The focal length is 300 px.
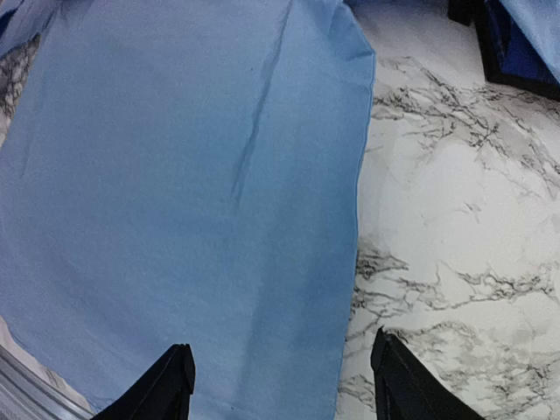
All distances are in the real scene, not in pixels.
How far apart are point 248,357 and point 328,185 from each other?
136 mm

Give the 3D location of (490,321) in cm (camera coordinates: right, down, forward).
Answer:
(16.3, 8.5, 17.4)

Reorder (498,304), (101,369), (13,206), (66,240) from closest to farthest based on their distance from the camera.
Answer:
(498,304) < (101,369) < (66,240) < (13,206)

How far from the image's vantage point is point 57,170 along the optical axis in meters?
0.251

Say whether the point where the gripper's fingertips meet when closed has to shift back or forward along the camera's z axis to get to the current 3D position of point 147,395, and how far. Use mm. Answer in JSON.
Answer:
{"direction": "back", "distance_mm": 34}

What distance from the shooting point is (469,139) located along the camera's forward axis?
0.634 feet

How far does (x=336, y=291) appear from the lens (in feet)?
0.645

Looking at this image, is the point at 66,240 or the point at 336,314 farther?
the point at 66,240

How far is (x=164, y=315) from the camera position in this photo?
0.214 meters

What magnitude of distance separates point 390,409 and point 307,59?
0.234 meters

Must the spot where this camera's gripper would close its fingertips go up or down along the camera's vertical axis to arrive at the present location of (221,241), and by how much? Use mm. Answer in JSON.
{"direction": "up", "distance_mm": 27}

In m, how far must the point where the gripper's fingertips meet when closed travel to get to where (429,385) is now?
0.051

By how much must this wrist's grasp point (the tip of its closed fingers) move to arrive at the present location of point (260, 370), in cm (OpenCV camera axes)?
(-1.0, 6.7, 10.4)

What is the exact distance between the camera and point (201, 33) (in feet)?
0.792

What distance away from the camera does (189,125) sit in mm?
230

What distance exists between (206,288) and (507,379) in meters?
0.254

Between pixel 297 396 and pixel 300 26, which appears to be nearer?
pixel 297 396

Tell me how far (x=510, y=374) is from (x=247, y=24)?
373 mm

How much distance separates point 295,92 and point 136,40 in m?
0.180

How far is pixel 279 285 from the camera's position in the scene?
0.203 meters

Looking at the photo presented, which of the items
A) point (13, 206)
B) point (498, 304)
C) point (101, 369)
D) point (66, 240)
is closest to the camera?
point (498, 304)

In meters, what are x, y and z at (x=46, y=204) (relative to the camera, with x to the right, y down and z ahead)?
(-0.231, -0.003, 0.249)

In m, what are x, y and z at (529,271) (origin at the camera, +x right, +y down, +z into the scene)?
(0.201, 0.050, 0.172)

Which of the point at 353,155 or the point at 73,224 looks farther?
the point at 73,224

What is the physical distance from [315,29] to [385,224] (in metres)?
0.170

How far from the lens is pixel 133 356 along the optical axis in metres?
0.214

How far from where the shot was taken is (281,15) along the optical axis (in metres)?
0.231
